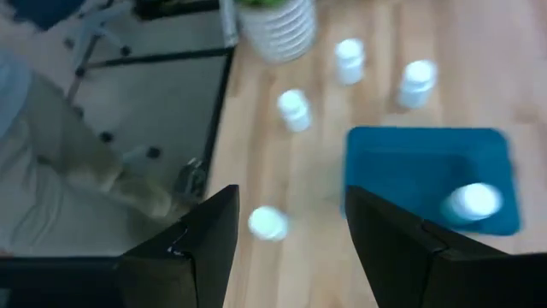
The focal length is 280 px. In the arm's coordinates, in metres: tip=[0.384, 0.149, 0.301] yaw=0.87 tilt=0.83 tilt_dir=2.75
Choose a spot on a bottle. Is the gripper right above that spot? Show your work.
Bottle: pixel (419, 81)
Spot straight below the gripper: (351, 254)
Gap right in the picture ≈ 0.115 m
Gap up in the picture ≈ 0.215 m
Picture right, in the arm's axes = (cos(yaw), sin(yaw)) = (cos(0.87), sin(0.87)) = (0.645, 0.764)
Picture up, in the arm's axes = (-sin(yaw), cos(yaw)) = (-0.764, 0.645)
Move = gap right · picture right + gap up · picture up = 0.115 · (0.645, 0.764) + 0.215 · (-0.764, 0.645) = (-0.090, 0.227) m
Goal = tip + move = (0.384, 0.149) + (-0.090, 0.227) = (0.294, 0.376) m
Length of the move = √((-0.090)² + 0.227²) = 0.244 m
Lined up (within 0.02 m)? 0.244 ≥ 0.02, so no
